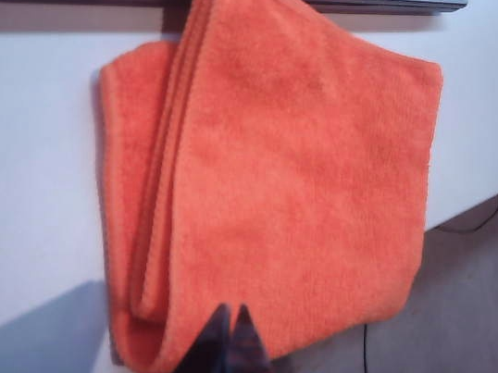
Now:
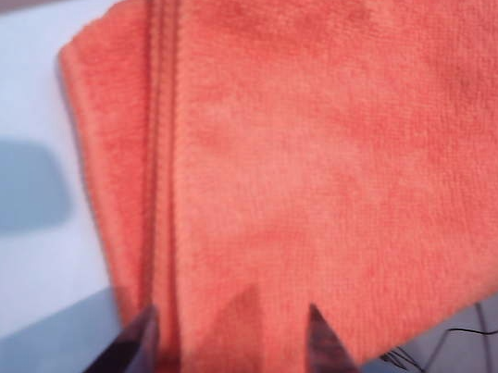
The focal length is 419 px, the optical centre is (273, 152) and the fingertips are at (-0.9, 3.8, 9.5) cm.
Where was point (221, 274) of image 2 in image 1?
[201, 255]
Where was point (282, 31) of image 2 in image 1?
[263, 86]
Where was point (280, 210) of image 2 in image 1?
[247, 216]
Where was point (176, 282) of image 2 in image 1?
[169, 254]
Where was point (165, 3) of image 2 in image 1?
[187, 49]
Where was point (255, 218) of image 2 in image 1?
[229, 218]
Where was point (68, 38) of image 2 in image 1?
[109, 60]
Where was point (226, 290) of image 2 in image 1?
[203, 268]
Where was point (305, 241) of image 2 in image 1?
[262, 243]
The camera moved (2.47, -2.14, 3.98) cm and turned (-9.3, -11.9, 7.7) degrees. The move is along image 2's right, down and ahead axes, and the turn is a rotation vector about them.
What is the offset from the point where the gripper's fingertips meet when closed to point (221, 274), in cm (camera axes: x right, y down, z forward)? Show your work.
Same point in image 1: (201, 255)
Lens distortion: small
Without the rotation = (201, 255) rotated by (9.3, 11.9, -7.7) degrees = (299, 187)
Parallax in y = 187 - 274 = -87 px
Pixels from centre = 187 - 152 = 35 px
Depth = (focal length · move down - pixels from centre · move ahead) / parallax = (419 · (-2.14) - 35 · 3.98) / (-87) = (-896.66 - 139.3) / (-87) = -1035.96 / (-87) = 11.9 cm
Right of the camera = (x - centre x) · depth / focal length = (221 - 273) · 11.9 / 419 = -1.5 cm
Down from the camera = (y - centre y) · depth / focal length = (274 - 152) · 11.9 / 419 = 3.5 cm
From the fingertips = (right, down, depth) - fingertips = (-1.5, 3.5, 11.9) - (-0.9, 3.8, 9.5) = (-0.6, -0.3, 2.4) cm
Between the fingers? no
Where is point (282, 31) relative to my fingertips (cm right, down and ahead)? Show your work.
Same point in image 1: (263, 86)
Lens distortion: small
Without the rotation = (263, 86) rotated by (9.3, 11.9, -7.7) degrees = (338, 8)
Parallax in x = 338 - 282 = 56 px
Pixels from centre = 338 - 273 = 65 px
Depth = (focal length · move right - pixels from centre · move ahead) / parallax = (419 · 2.47 - 65 · 3.98) / 56 = (1034.93 - 258.7) / 56 = 776.23 / 56 = 13.9 cm
Right of the camera = (x - centre x) · depth / focal length = (282 - 273) · 13.9 / 419 = 0.3 cm
Down from the camera = (y - centre y) · depth / focal length = (31 - 152) · 13.9 / 419 = -4.0 cm
From the fingertips = (right, down, depth) - fingertips = (0.3, -4.0, 13.9) - (-0.9, 3.8, 9.5) = (1.2, -7.8, 4.4) cm
Between the fingers? no
